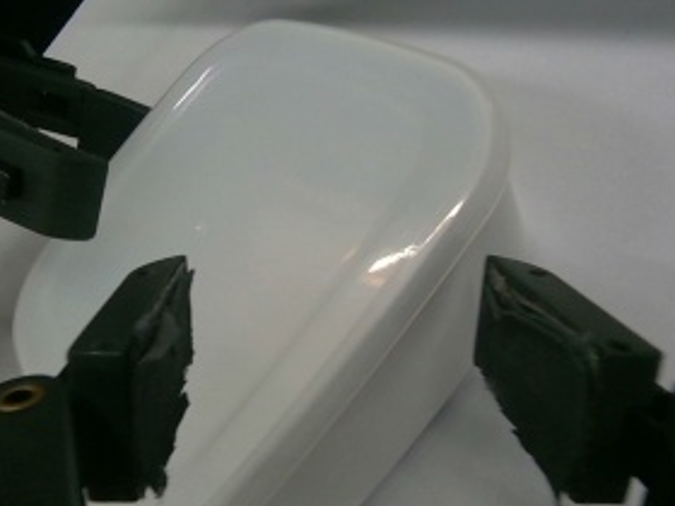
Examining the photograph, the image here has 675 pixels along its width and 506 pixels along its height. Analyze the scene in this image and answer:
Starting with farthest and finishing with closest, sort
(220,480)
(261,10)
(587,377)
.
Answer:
(261,10) → (220,480) → (587,377)

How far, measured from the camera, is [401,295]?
98 mm

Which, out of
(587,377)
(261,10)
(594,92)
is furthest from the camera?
(261,10)

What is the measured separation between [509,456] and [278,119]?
0.104 meters

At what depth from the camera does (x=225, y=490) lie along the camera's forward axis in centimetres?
9.6

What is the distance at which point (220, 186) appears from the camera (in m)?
0.135

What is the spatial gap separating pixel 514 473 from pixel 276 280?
77mm

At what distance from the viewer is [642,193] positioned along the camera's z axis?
15.0cm

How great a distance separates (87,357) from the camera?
0.207 feet

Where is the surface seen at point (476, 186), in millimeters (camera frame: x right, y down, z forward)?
(25, -12, 100)

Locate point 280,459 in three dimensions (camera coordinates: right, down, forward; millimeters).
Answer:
(-11, 39, 98)

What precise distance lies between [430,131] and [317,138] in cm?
2.8

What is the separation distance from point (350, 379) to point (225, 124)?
3.27 inches

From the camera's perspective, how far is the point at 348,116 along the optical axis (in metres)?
0.124

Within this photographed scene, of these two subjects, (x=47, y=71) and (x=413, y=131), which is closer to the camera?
(x=413, y=131)

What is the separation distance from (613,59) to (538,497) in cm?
13.3

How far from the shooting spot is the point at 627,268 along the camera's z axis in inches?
5.62

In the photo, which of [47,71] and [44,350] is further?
[47,71]

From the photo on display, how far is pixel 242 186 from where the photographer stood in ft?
0.431

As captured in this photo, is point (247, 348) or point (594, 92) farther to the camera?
point (594, 92)

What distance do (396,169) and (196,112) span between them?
2.94 inches

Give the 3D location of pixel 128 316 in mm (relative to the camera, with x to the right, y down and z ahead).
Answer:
(-30, 9, 72)

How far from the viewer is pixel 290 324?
0.106m
